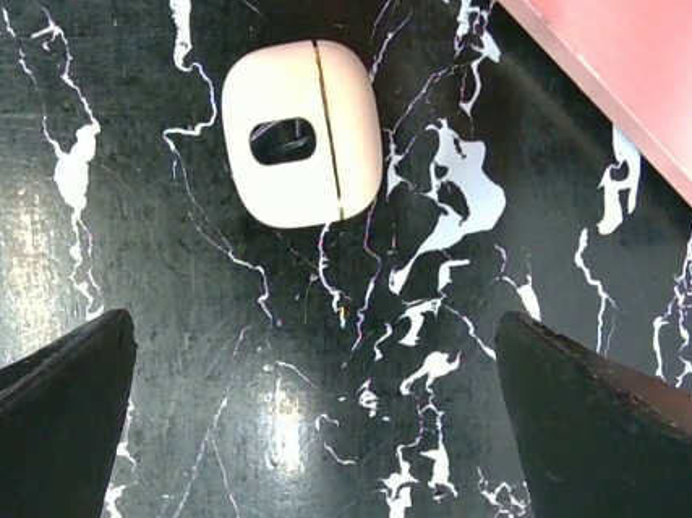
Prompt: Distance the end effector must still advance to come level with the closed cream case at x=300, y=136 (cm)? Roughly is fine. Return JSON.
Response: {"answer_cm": 6}

